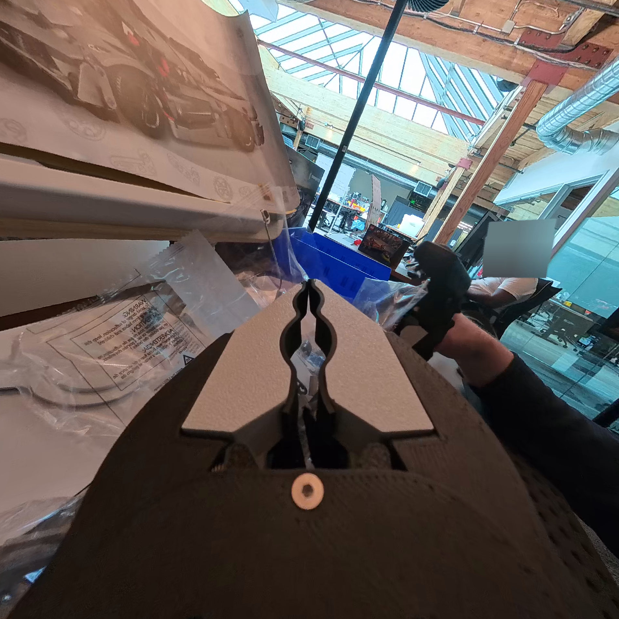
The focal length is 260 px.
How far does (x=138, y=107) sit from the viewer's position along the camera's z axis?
0.486ft

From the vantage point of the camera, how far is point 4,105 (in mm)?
97

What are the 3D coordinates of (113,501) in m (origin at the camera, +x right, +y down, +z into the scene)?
(-0.038, 0.038, 0.051)

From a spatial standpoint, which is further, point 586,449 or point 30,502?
point 586,449

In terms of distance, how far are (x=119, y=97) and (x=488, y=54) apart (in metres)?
4.706

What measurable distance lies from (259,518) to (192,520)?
0.038 ft

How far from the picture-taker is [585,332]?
3767 mm

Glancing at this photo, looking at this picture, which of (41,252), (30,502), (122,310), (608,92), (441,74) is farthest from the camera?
(441,74)

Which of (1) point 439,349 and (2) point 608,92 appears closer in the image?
(1) point 439,349

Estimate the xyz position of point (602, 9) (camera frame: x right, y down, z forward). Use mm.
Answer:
(2449, -2501, 2177)

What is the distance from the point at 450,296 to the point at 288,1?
534.0 centimetres

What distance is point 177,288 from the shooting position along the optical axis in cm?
20.8

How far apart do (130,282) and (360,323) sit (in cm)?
38.7

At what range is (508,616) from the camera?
36 mm

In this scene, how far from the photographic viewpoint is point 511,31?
289.5 centimetres

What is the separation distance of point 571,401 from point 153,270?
424.2cm

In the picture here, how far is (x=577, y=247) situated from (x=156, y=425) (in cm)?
504.6

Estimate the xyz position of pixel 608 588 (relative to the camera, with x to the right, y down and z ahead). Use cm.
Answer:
(26.2, 24.5, 22.8)

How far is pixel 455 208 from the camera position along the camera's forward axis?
3.662m

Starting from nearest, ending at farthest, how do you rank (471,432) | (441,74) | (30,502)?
1. (471,432)
2. (30,502)
3. (441,74)

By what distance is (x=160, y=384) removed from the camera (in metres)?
0.246

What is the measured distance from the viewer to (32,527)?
0.136 m

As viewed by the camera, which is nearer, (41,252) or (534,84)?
(41,252)
